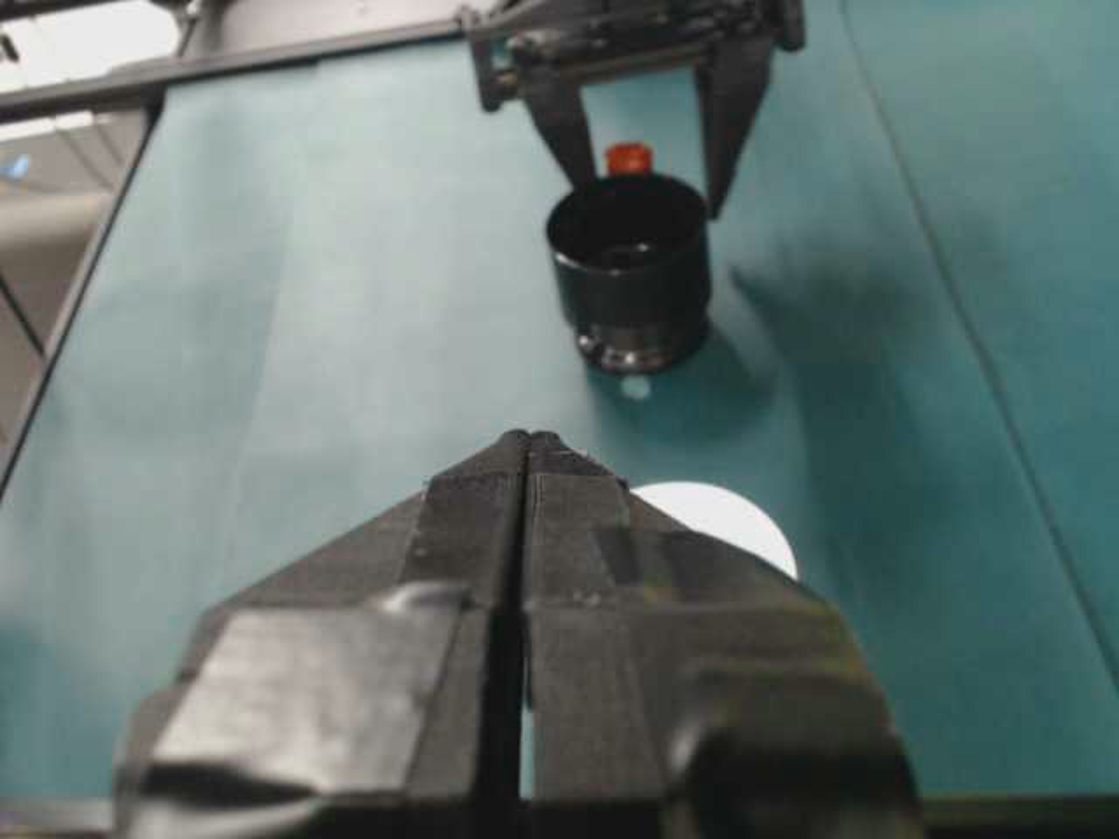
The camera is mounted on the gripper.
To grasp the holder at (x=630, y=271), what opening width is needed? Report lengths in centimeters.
Just about 6.7 centimeters.
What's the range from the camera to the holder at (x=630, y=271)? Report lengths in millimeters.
Roughly 453 millimeters.
